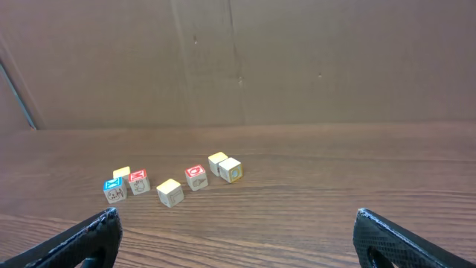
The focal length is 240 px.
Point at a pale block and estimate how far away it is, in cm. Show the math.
Position in the image: (169, 189)
Edge pixels: (159, 199), (180, 186)
Size in the image = √((180 − 159)² + (199 − 186)²) = 25 px
Physical size ≈ 4.2 cm
Depth = focal length × physical size ÷ size in the image = 240 × 4.2 ÷ 25 = 40.3 cm
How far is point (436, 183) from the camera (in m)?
0.359
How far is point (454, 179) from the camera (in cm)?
36.1
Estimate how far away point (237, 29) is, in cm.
56.3
